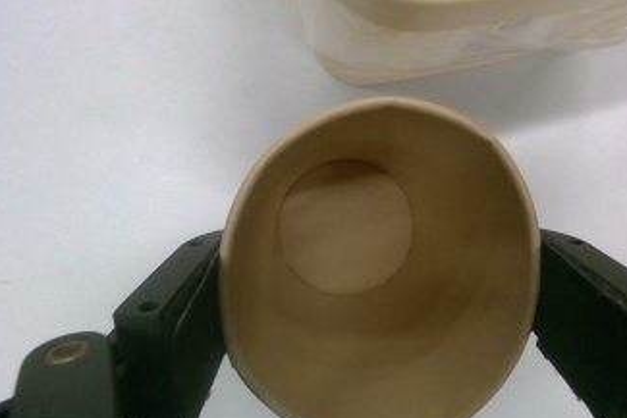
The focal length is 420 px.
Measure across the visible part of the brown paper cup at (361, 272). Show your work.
Actual size ~ 6.6 cm
Opposite edges: (220, 272), (537, 272)
Size in pixels = 537 - 220 = 317 px
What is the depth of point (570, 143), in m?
0.24
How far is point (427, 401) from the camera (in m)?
0.09
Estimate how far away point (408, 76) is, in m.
0.21
